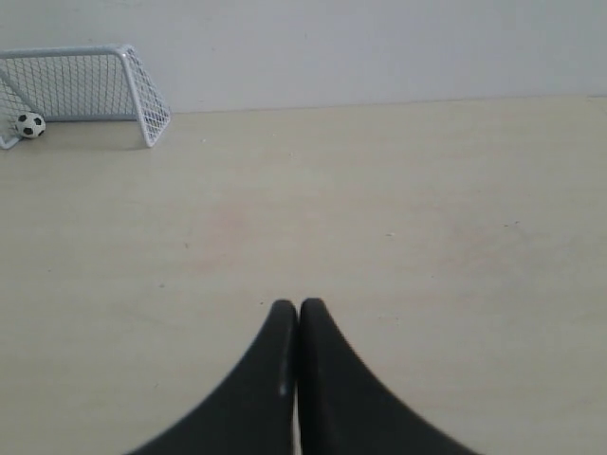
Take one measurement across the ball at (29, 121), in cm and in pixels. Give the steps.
True size ≈ 3.4 cm
Edges: (29, 112), (29, 138)
Apparent size = 138 - 112 = 26 px
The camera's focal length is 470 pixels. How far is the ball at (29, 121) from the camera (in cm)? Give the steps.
Distance = focal length × true size / apparent size = 470 × 3.4 / 26 = 61.5 cm
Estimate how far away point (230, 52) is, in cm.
61.4
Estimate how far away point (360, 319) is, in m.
0.348
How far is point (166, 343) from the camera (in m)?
0.341
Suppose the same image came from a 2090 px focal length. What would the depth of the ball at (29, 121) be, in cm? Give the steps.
Distance = focal length × true size / apparent size = 2090 × 3.4 / 26 = 273.3 cm
